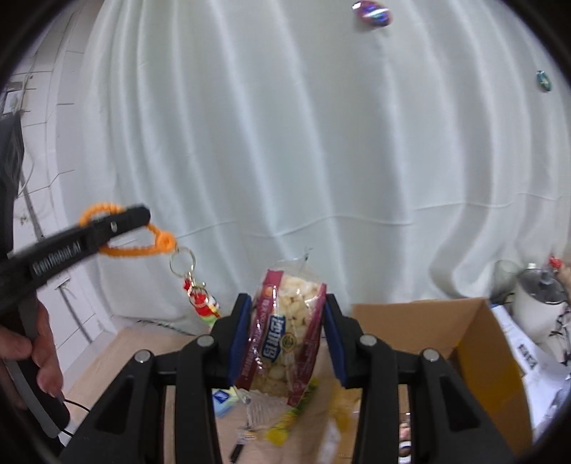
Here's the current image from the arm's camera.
**Question:** From the camera's point of view, which is nearer: the spot at pixel 339,277 or the spot at pixel 298,104?
A: the spot at pixel 339,277
B: the spot at pixel 298,104
**Answer:** B: the spot at pixel 298,104

**Question:** Work out how far the spot at pixel 389,104 is from the camera's viewpoint.
A: 0.43 m
B: 0.24 m
C: 0.07 m
D: 0.13 m
**Answer:** B: 0.24 m

**Question:** What's the range from the camera to the spot at pixel 320,314?
A: 0.17 m
B: 0.07 m
C: 0.10 m
**Answer:** C: 0.10 m

**Question:** i need the depth for the spot at pixel 383,196
A: 0.30 m
B: 0.20 m
**Answer:** A: 0.30 m

**Question:** Pick the farther one: the spot at pixel 377,127 or the spot at pixel 112,137.
A: the spot at pixel 377,127
B: the spot at pixel 112,137
**Answer:** B: the spot at pixel 112,137

**Question:** Say how far the spot at pixel 389,104 is from the spot at pixel 112,137.
A: 0.52 m
B: 0.24 m
C: 0.11 m
D: 0.05 m
**Answer:** A: 0.52 m

